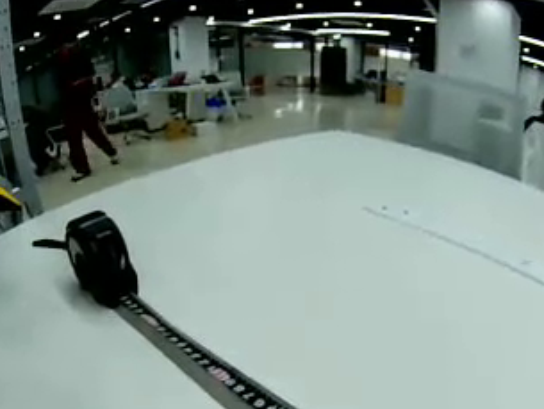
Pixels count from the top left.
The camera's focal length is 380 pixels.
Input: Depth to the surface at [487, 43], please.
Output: Depth: 3325 mm.
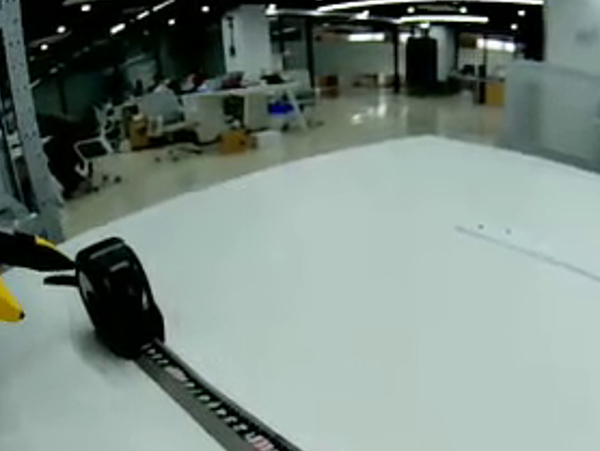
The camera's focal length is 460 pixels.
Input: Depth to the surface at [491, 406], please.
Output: Depth: 240 mm.
